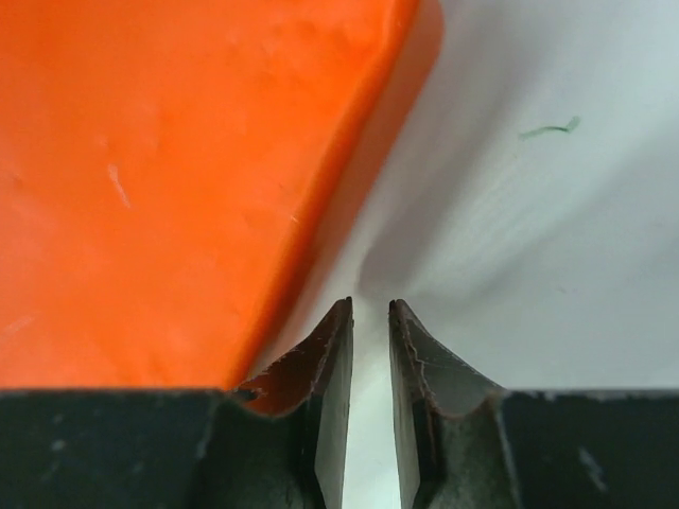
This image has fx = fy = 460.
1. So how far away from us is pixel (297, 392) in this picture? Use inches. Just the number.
3.0
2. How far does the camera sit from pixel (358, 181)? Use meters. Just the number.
0.144
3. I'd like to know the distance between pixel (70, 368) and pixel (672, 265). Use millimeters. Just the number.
175
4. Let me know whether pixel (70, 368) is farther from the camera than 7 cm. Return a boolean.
true
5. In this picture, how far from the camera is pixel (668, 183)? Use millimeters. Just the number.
124
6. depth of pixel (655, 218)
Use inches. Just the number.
5.0
